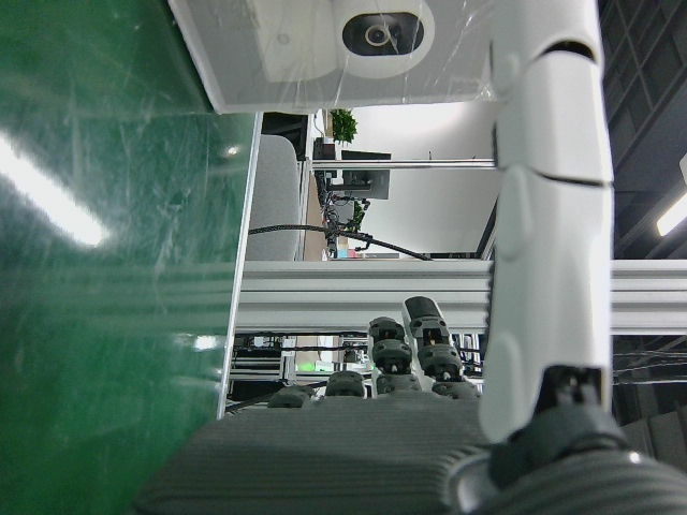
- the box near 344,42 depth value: 23.9 centimetres
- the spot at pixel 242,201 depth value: 32.9 centimetres
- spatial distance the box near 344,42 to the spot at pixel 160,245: 12.9 centimetres
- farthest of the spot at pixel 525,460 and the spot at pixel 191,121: the spot at pixel 191,121
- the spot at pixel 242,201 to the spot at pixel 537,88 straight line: 27.5 centimetres
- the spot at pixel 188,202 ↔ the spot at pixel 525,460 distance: 20.5 centimetres
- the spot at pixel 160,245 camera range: 20.5 centimetres
